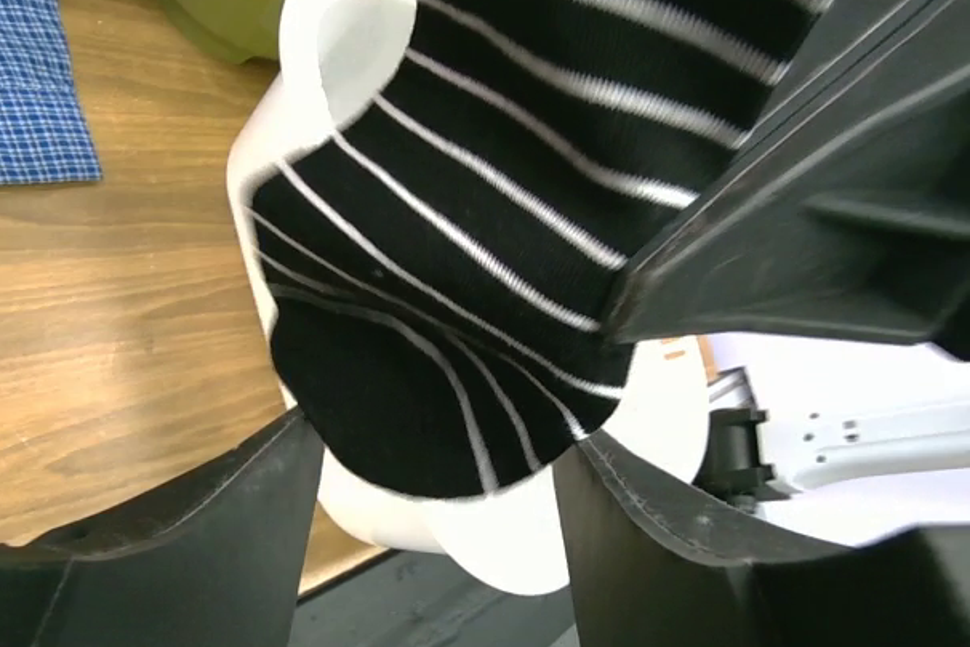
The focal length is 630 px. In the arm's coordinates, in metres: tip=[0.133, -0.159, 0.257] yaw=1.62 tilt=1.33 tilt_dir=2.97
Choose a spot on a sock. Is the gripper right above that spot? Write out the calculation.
Sock: pixel (577, 90)
Spot straight below the gripper: (435, 421)
Gap right in the image: about -0.039 m (measured in the arm's xy plane; from this camera angle, the point appears right of the landing spot)
Gap up in the image: about 0.024 m
Image right, in the arm's axes = (cos(yaw), sin(yaw)) = (cos(1.62), sin(1.62)) = (-0.049, 0.999)
Image up, in the arm's axes = (-sin(yaw), cos(yaw)) = (-0.999, -0.049)
Move = gap right * image right + gap up * image up = -0.039 * (-0.049, 0.999) + 0.024 * (-0.999, -0.049) = (-0.022, -0.040) m
New position = tip + move = (0.133, -0.159) + (-0.022, -0.040) = (0.111, -0.199) m
Length of the move = sqrt((-0.022)^2 + (-0.040)^2) = 0.046 m
Lined up (within 0.02 m)? 0.046 >= 0.02, so no
